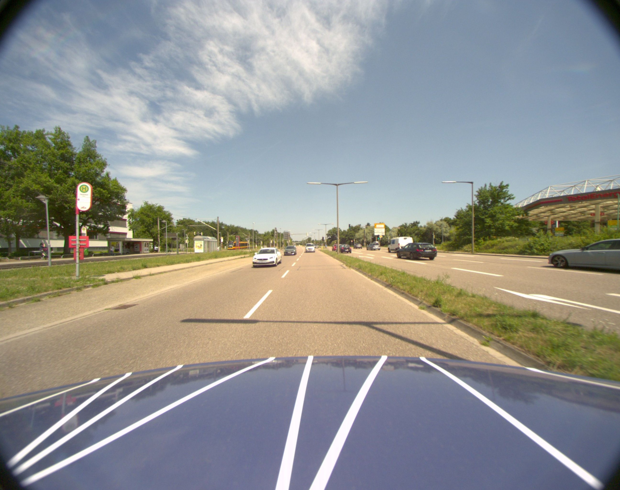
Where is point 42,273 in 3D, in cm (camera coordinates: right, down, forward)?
(-1390, 133, 1128)

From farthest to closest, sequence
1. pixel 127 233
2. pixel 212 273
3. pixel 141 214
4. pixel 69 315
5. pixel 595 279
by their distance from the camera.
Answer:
pixel 127 233, pixel 141 214, pixel 212 273, pixel 595 279, pixel 69 315

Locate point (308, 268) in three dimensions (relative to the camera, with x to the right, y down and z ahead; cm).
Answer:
(-18, 148, 1521)

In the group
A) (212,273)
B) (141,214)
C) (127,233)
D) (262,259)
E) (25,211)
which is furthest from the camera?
(127,233)

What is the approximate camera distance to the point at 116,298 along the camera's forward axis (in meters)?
7.46

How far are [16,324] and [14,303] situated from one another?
6.27 ft

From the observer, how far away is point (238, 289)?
8697 mm

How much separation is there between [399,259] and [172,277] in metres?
18.3

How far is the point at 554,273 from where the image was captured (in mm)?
10080

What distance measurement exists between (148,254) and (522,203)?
2470 inches

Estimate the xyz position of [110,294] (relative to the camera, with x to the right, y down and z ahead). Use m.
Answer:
(-7.34, 1.72, 7.98)

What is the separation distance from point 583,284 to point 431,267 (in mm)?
6127

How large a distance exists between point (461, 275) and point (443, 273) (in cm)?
92

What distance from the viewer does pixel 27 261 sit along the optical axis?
22166 millimetres

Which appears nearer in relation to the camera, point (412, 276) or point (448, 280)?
point (448, 280)

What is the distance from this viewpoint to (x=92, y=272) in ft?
38.3

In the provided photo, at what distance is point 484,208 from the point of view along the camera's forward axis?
3184 cm

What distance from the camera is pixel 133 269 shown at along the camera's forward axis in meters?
12.9

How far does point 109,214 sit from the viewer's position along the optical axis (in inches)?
1186

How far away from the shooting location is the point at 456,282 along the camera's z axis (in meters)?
8.58

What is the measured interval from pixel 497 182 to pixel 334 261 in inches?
1086

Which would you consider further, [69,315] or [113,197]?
[113,197]

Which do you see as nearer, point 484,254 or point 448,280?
point 448,280
